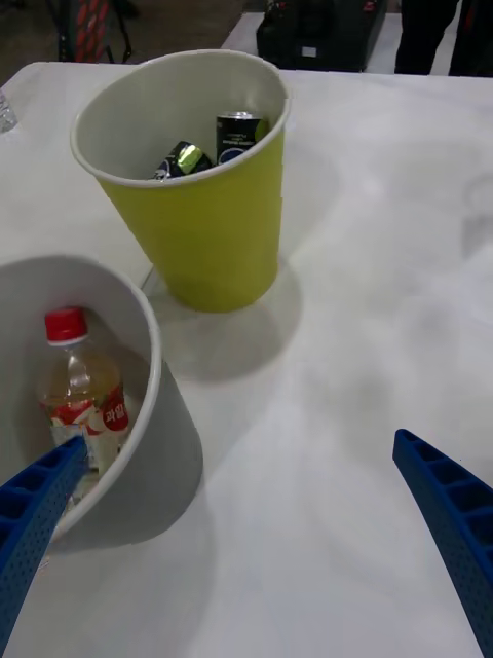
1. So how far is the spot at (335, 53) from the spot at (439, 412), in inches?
~89.1 in
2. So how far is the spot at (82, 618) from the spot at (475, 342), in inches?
~19.3 in
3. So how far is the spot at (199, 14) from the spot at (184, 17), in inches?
~4.6 in
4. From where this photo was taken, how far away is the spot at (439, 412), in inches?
~16.6 in
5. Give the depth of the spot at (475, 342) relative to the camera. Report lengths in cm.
~45.4 cm
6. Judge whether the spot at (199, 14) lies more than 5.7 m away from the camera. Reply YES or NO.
NO
